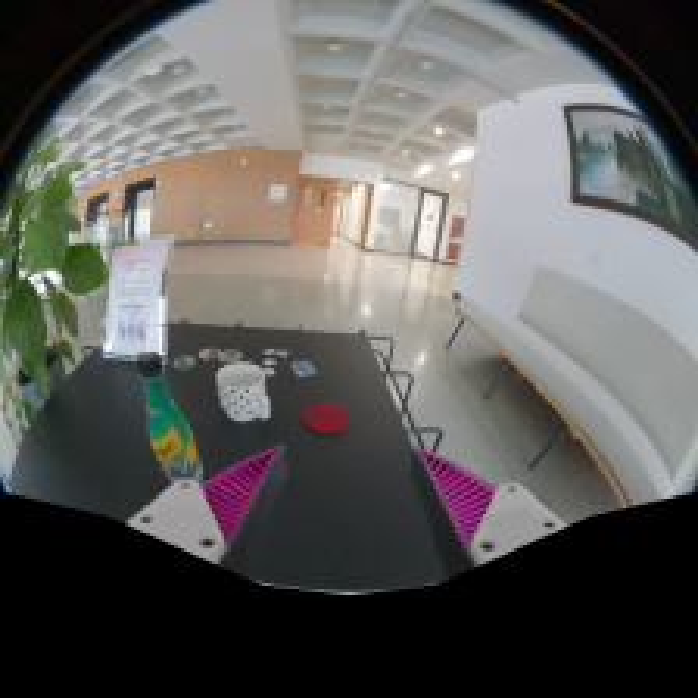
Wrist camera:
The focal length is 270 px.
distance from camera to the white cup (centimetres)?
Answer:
43.1cm
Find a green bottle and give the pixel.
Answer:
x=169, y=431
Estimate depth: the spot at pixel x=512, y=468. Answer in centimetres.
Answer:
86.6cm
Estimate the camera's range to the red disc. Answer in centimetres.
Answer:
51.7cm
